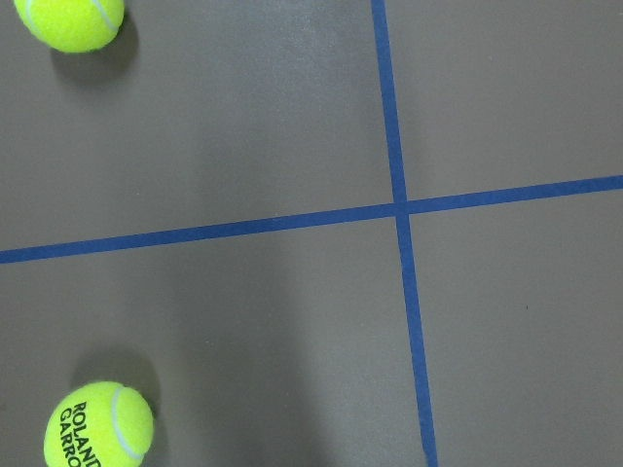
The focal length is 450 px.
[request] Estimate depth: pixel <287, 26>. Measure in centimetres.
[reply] 34.0 centimetres
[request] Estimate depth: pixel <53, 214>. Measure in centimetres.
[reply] 34.8 centimetres
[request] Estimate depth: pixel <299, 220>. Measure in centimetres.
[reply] 34.1 centimetres
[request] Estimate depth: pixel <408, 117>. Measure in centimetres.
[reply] 33.7 centimetres
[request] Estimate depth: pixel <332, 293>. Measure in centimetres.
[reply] 34.0 centimetres
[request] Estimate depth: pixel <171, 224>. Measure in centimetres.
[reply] 34.4 centimetres
